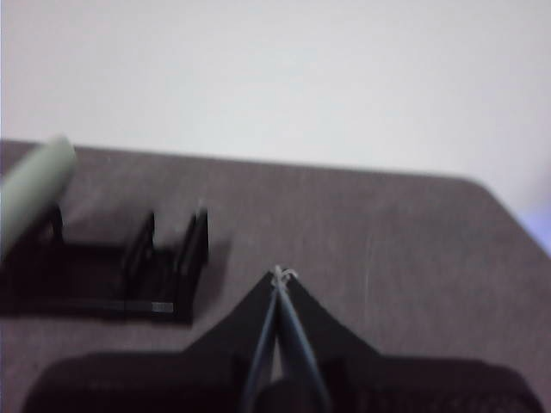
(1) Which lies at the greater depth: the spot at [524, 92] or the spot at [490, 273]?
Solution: the spot at [524, 92]
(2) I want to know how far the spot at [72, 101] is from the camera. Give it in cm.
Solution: ~75.6 cm
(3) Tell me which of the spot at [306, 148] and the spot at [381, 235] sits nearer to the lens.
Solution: the spot at [381, 235]
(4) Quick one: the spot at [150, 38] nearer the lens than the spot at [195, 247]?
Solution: no
